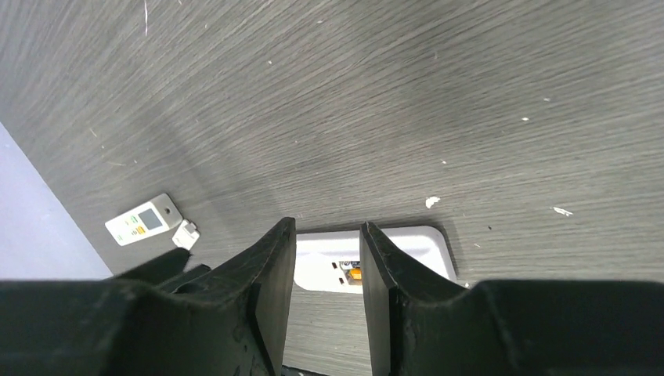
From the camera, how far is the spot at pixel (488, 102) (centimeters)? Roughly 16.2 cm.
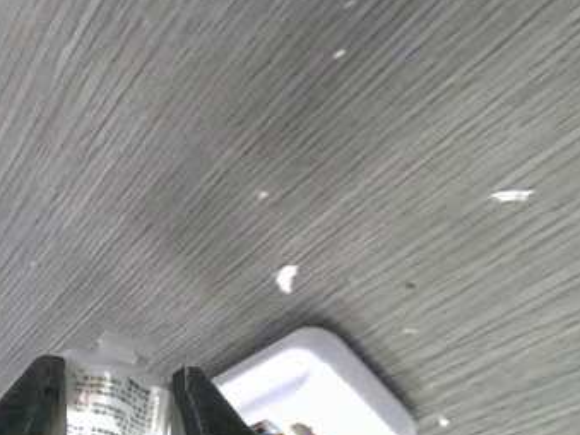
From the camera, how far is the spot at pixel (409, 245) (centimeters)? Roughly 20.2 cm.
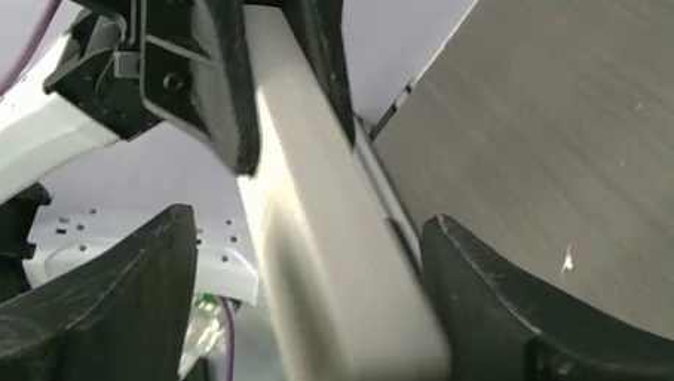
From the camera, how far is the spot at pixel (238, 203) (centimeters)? Roughly 86.6 cm.
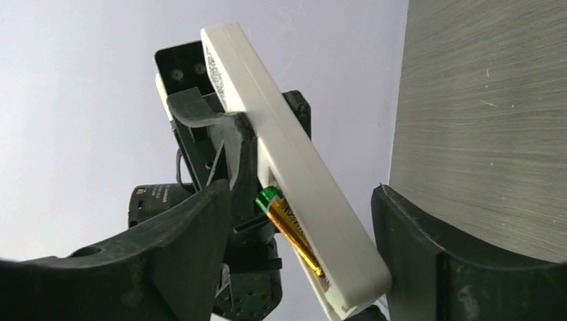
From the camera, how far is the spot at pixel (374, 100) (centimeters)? Roughly 73.5 cm.
